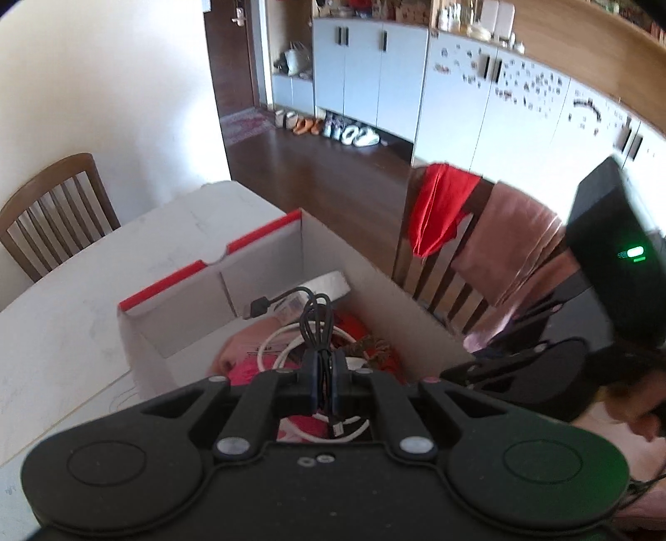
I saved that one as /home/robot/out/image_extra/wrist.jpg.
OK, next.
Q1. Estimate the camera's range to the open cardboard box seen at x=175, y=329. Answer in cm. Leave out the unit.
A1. 30

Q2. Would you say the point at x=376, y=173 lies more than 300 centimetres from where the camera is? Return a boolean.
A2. false

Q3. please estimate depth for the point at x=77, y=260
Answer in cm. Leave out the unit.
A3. 43

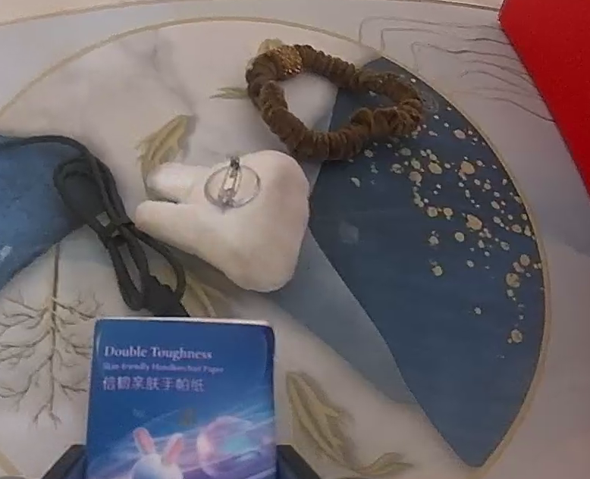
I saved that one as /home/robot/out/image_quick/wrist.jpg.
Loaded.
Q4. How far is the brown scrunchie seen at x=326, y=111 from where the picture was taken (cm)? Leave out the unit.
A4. 26

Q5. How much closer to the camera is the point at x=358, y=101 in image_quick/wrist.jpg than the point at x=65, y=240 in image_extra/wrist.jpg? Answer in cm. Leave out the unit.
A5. 59

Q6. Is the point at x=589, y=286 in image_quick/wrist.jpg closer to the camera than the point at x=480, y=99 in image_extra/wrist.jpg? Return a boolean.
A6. true

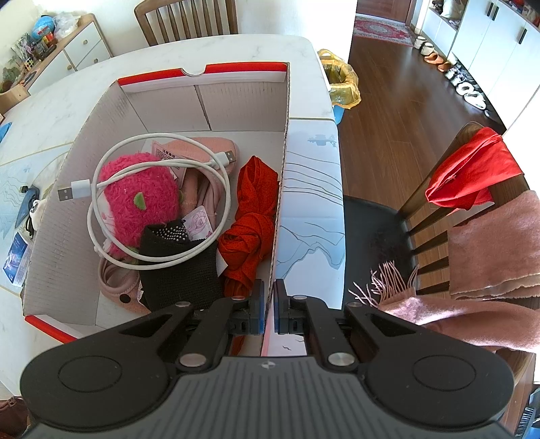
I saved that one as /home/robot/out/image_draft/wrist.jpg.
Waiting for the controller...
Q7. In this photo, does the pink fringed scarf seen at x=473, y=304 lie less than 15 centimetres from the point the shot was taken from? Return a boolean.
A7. false

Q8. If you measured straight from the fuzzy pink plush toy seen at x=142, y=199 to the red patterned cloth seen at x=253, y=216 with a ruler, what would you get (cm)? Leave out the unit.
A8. 10

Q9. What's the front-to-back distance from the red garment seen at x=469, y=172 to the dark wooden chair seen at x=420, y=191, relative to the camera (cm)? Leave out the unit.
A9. 19

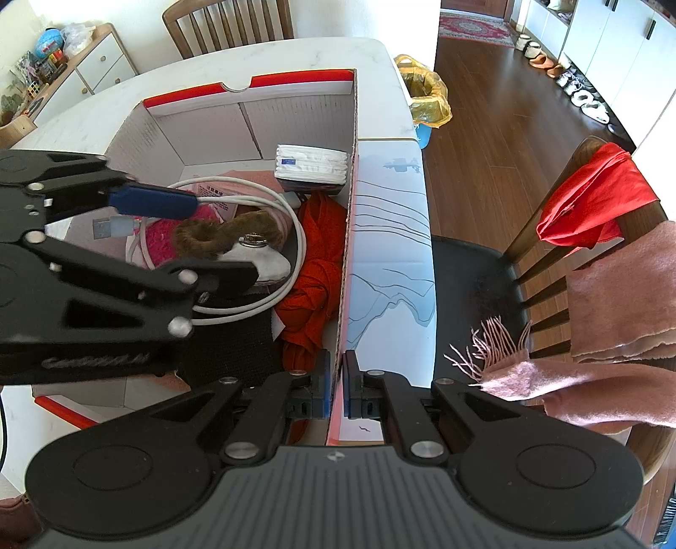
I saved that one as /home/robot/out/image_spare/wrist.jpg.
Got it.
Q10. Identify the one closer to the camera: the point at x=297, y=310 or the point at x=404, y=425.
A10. point at x=404, y=425

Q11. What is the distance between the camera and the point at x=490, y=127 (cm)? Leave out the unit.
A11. 130

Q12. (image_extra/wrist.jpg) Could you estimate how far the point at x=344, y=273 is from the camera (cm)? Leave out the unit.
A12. 31

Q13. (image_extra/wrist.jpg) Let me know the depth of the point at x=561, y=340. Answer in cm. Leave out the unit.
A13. 12

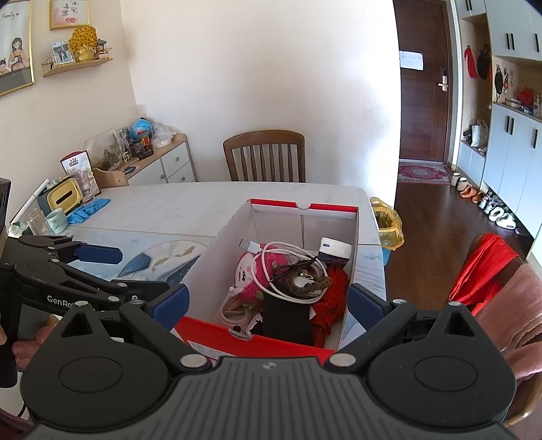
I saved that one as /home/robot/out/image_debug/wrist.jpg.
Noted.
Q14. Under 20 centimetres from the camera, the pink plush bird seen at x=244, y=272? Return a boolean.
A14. false

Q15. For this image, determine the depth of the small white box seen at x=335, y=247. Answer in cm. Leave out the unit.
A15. 40

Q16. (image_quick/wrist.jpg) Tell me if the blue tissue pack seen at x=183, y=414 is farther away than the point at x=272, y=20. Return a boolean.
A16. false

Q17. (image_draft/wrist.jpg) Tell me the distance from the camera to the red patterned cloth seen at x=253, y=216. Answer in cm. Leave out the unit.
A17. 22

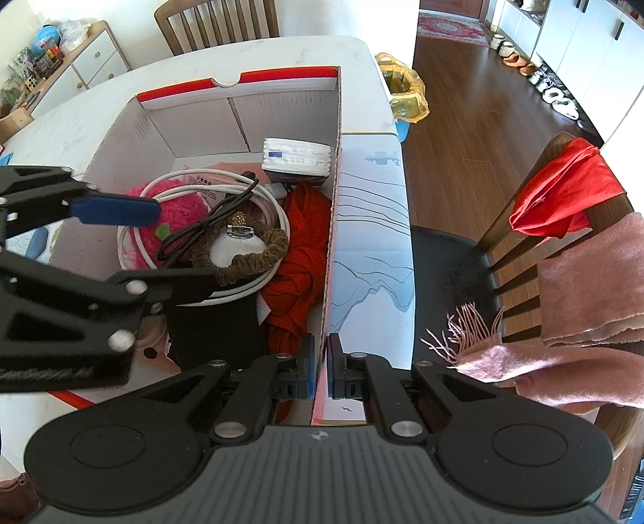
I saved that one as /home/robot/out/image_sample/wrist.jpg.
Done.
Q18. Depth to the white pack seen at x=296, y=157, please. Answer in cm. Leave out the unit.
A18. 22

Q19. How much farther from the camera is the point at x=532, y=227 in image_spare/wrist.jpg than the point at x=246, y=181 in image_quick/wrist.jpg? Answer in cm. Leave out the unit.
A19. 31

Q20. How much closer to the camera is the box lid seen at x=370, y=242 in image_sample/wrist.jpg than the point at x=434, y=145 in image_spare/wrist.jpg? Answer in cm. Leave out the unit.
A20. 100

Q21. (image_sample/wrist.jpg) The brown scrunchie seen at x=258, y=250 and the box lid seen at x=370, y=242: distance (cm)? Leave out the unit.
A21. 11

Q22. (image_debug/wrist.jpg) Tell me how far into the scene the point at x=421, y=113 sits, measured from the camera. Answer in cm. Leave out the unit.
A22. 245

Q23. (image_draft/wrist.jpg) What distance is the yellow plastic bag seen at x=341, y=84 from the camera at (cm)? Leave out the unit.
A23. 103

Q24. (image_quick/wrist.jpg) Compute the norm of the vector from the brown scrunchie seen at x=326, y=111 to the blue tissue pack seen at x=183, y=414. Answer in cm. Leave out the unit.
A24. 16

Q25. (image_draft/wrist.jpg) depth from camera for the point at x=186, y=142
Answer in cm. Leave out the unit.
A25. 25

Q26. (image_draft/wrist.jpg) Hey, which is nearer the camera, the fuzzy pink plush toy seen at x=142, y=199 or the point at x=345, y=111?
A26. fuzzy pink plush toy seen at x=142, y=199

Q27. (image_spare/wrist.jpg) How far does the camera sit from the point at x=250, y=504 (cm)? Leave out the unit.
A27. 4

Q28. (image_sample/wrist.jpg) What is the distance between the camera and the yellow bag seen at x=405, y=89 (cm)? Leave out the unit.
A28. 108

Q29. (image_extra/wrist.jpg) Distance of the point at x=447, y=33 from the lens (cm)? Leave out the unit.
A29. 122

